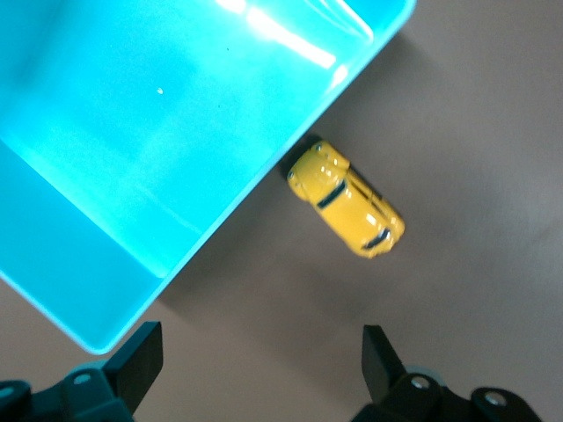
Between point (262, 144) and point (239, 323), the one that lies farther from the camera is point (239, 323).
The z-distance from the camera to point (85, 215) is thirty-five centimetres.
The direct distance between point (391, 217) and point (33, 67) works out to thirty-four centimetres.
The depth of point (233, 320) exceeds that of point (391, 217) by eight centimetres.
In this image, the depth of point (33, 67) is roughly thirty-one centimetres.
